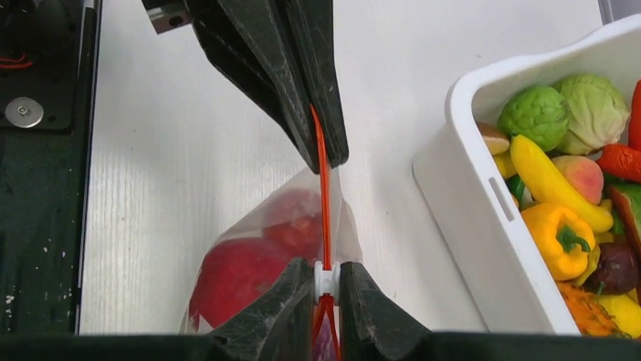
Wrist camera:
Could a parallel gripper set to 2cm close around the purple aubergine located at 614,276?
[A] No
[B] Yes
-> A
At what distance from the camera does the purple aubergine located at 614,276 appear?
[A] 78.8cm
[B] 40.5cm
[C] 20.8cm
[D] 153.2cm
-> B
